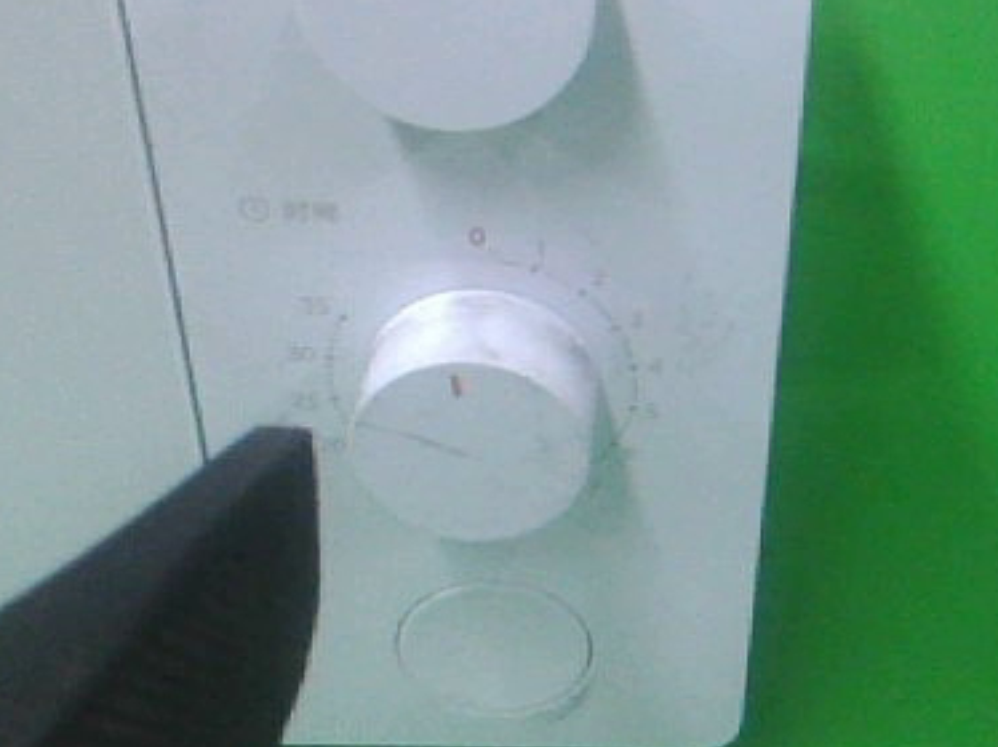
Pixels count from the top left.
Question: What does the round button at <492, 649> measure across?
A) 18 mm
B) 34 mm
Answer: B)

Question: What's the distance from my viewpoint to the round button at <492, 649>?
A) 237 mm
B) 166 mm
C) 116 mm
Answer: A)

